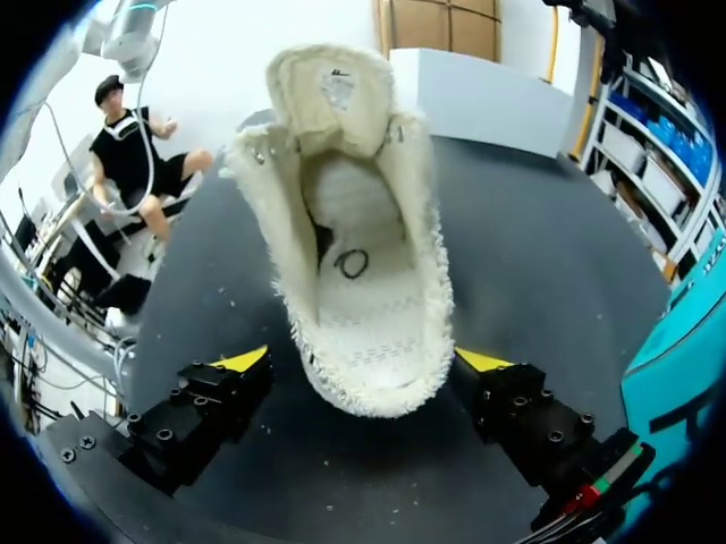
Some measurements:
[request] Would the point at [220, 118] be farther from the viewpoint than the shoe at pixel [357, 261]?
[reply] Yes
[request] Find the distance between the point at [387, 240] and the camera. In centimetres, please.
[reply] Close to 16.6 cm.
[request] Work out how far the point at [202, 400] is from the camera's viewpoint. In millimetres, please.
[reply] Estimated at 58 mm.
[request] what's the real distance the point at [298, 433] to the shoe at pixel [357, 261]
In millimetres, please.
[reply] Approximately 111 mm.
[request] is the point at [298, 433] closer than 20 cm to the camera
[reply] Yes
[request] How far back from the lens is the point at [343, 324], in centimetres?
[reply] Close to 13.0 cm.
